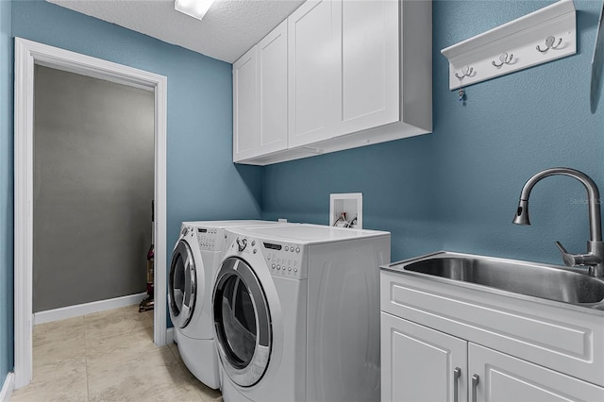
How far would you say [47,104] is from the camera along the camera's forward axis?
2854 millimetres

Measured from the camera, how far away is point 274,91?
220 centimetres

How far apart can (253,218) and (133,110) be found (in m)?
1.94

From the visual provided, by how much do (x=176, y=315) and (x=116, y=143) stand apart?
2227 mm

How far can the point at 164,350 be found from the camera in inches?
89.0

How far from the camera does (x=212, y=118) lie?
2650 millimetres

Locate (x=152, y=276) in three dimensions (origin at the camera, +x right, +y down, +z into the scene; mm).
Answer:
(-1665, 835, 3207)

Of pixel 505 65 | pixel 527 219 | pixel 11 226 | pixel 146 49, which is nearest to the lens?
pixel 527 219

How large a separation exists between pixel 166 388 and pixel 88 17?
8.54ft

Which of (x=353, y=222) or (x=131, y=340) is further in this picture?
(x=131, y=340)

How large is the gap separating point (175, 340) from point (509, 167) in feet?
8.56

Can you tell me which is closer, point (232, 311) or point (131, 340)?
point (232, 311)

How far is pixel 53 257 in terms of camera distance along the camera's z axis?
2859 millimetres

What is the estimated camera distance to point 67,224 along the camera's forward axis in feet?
9.62

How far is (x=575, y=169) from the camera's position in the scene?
111 cm

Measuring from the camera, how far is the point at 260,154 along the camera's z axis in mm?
2395

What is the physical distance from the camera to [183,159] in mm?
2488

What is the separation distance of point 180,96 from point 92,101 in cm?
136

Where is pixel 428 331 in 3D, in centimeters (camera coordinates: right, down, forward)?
(46, 47, 104)

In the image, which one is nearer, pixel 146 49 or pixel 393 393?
pixel 393 393

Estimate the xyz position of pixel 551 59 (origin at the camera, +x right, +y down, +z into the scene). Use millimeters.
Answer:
(1017, -575, 1174)

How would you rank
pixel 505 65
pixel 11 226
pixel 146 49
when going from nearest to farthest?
1. pixel 505 65
2. pixel 11 226
3. pixel 146 49

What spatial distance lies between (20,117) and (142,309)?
6.87 ft
